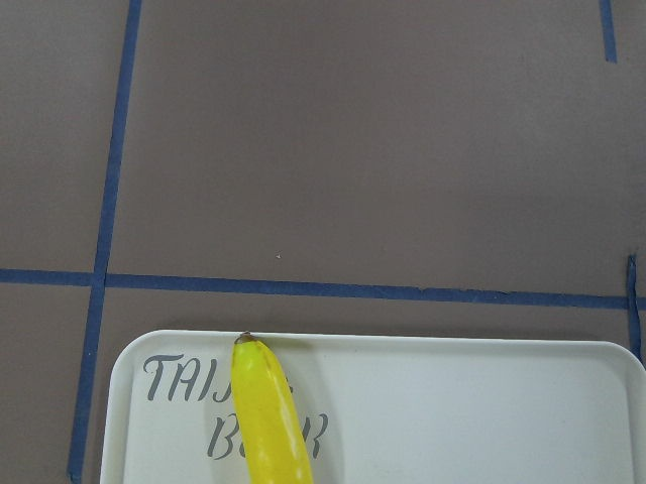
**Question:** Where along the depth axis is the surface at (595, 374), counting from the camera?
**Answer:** approx. 13.6 inches

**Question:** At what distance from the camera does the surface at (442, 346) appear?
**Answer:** approx. 13.5 inches

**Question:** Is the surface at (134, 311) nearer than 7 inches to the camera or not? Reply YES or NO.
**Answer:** NO

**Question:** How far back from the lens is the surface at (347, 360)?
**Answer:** approx. 13.3 inches

